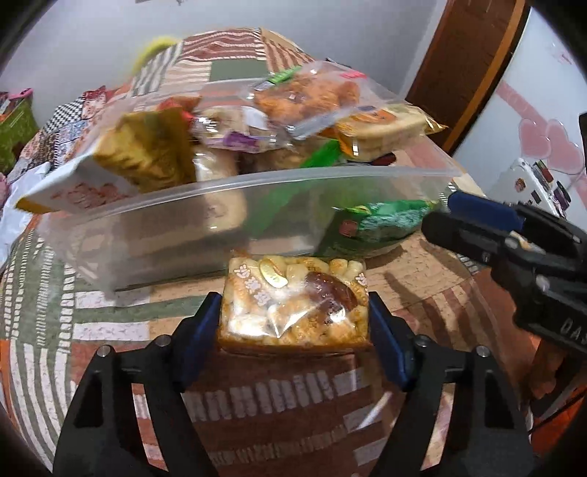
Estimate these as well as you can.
* **camera-to-surface at (208, 120) distance:** 0.099 meters.
* **camera-to-surface at (321, 249) distance:** 0.137 meters.
* **camera-to-surface at (201, 308) distance:** 0.091 meters.
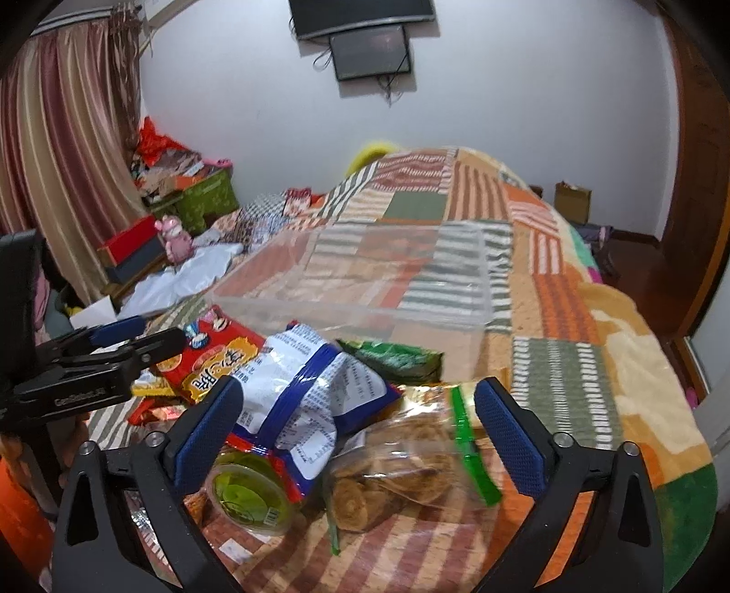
* **camera-to-surface at (290, 215) distance:** 1.018 meters.
* **camera-to-surface at (279, 127) distance:** 1.405 meters.
* **camera-to-surface at (320, 106) distance:** 1.289 meters.
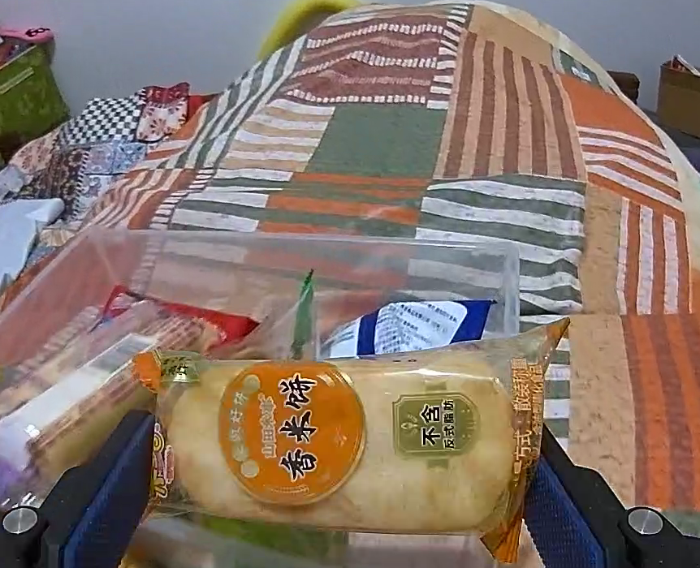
* **camera-to-surface at (608, 17) distance:** 1.216 meters.
* **camera-to-surface at (165, 203) distance:** 0.406 meters.
* **camera-to-surface at (205, 538) distance:** 0.129 meters.
